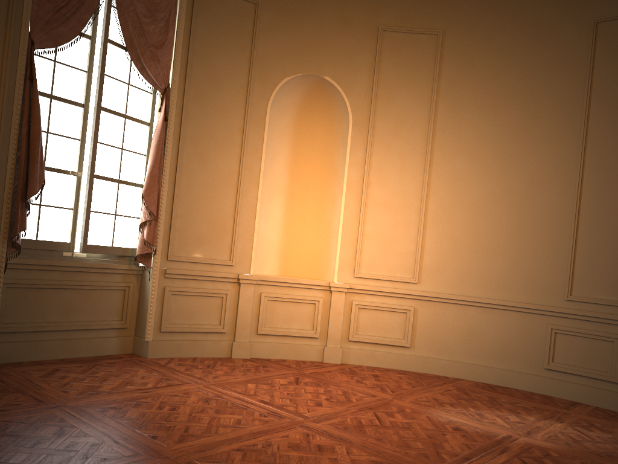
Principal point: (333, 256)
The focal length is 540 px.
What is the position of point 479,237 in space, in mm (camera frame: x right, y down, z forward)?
(1572, -205, 5770)

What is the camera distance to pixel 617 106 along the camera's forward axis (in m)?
5.16

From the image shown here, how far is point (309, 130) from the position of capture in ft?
20.8

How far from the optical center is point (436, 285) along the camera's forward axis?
5889 mm

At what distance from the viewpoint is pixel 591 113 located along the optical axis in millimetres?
5306

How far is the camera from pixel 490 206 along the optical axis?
5.75 meters

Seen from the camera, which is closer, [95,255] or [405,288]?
[95,255]

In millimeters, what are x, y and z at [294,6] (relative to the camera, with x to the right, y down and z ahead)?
(-423, -2713, 5819)

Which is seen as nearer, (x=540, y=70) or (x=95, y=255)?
(x=95, y=255)

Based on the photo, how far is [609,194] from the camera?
16.9ft

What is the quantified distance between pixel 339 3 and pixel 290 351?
3883 mm

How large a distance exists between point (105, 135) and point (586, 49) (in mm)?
4758

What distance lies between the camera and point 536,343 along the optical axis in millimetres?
5469

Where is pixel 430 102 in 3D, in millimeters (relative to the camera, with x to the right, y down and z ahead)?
(1070, -1713, 5947)

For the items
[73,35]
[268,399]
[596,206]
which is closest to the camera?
[268,399]

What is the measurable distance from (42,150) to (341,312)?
3266 millimetres

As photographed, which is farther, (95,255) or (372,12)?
(372,12)

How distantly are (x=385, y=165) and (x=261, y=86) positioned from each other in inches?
62.9

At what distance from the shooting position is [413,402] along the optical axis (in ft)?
15.0

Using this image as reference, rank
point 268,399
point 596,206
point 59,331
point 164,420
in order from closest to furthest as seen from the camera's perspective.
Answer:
point 164,420 < point 268,399 < point 59,331 < point 596,206

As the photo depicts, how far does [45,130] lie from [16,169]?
1.64 ft

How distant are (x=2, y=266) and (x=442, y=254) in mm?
4147

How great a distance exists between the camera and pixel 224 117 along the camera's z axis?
5553mm
